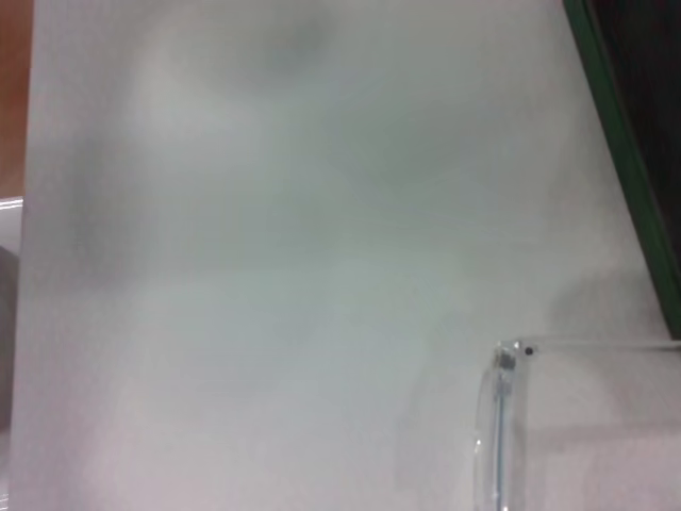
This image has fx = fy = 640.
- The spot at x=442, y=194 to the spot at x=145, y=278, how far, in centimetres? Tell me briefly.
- approx 11.6 centimeters
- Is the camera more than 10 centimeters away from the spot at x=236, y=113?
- yes
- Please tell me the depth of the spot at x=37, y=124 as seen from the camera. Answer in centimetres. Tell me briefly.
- The depth is 25.8 centimeters.
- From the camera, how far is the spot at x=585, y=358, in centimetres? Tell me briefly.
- Roughly 23.0 centimeters from the viewpoint.
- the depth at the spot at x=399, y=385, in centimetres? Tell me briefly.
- The depth is 22.9 centimeters.
